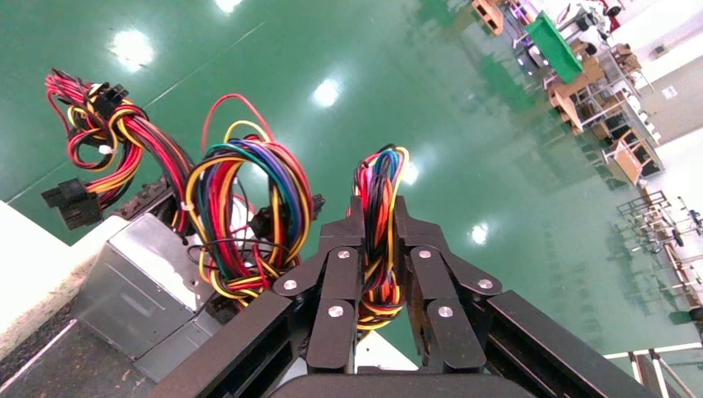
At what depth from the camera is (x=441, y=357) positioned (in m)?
0.076

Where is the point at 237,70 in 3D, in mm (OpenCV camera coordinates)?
(-529, -604, 1636)

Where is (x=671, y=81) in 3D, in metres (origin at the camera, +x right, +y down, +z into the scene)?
(4.270, -1.634, 4.822)

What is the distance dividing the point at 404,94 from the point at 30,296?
7.993 ft

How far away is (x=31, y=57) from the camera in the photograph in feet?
3.687

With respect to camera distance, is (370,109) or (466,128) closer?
(370,109)

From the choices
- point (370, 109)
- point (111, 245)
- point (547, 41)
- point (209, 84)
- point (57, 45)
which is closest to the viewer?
point (111, 245)

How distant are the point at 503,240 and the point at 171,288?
258.0cm

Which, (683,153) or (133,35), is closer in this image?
(133,35)

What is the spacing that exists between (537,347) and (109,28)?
169.7cm

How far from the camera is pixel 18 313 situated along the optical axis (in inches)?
8.54

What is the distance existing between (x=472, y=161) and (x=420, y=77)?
0.729 metres

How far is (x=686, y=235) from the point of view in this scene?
4.625 meters

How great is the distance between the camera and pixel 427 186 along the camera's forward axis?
2.220 meters

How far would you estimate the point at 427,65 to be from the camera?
2820 millimetres

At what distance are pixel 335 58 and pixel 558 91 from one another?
351.1cm

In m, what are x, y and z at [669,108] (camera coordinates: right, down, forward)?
(4.313, -1.297, 4.894)

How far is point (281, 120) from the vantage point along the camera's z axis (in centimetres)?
169.5

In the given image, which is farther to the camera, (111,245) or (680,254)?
(680,254)

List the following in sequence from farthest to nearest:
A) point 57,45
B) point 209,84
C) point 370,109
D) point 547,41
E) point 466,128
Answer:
point 547,41, point 466,128, point 370,109, point 209,84, point 57,45

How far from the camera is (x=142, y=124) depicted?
225 millimetres

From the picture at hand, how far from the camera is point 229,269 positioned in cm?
19.9

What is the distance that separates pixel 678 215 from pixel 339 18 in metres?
5.251
